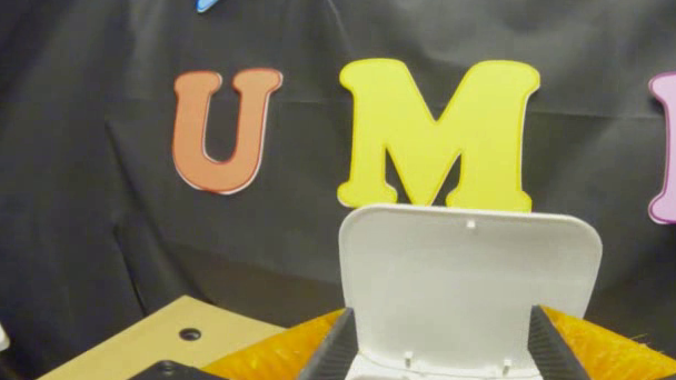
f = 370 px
Prompt: Depth estimate for the point at (562, 228), please. Report lengths in centimetres. Number only.
Response: 20.0

Prompt: Of the point at (363, 289) and the point at (340, 3), which one is farther from the camera?
Response: point at (340, 3)

Prompt: How far from the camera would you say the point at (475, 222) is? Report lengths in centimetres. Number only.
Response: 22.5

Prompt: Which one is more in the foreground, the point at (644, 49) or the point at (321, 47)?
Response: point at (644, 49)

Prompt: What's the 3D distance the point at (475, 222) to the point at (292, 183)? Report lengths in centimetres. Number only.
Response: 51.3

Prompt: Please give distance of the point at (321, 47) from the point at (340, 3). Report lengths in centimetres. Number only.
Response: 10.8

Prompt: Does the point at (292, 183) fall at a range of less than 90 centimetres from the camera? Yes or no?
Response: Yes

Prompt: What distance is there between the point at (562, 228) and the point at (644, 49)? Report lengths in centimetres. Number only.
Response: 50.4

